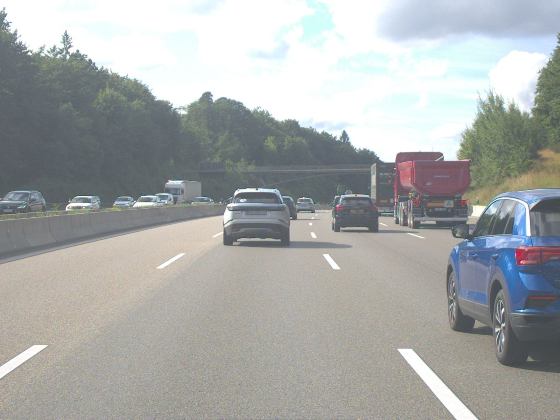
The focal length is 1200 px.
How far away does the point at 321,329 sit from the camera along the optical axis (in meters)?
13.5

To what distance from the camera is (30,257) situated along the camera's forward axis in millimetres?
27223

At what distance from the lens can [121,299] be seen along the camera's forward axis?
55.5 ft

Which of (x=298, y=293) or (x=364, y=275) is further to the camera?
(x=364, y=275)

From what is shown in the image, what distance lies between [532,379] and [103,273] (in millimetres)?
13283

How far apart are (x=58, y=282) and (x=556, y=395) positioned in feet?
40.5

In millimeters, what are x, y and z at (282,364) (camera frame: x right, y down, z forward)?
(24, 1375, 10754)

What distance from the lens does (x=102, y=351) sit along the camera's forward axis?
37.7 feet

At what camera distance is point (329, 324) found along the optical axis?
1393 cm

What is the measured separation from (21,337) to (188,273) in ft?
32.2

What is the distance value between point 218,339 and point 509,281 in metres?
3.36

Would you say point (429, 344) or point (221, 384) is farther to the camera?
point (429, 344)

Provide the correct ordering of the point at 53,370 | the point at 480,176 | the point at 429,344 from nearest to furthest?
the point at 53,370 < the point at 429,344 < the point at 480,176

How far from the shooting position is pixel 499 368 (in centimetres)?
1051

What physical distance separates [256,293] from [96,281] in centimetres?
341

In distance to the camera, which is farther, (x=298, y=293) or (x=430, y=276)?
(x=430, y=276)

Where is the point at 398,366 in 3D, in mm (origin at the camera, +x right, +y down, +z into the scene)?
(1034, 1352, 10441)

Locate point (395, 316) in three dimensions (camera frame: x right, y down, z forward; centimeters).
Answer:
(143, 131, 1488)

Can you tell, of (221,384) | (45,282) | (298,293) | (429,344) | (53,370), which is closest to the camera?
(221,384)

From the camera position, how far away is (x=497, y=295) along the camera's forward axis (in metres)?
11.0

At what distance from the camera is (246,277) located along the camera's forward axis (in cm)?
2141

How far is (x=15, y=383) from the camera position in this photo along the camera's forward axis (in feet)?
31.4

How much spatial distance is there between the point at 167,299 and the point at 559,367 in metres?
8.85
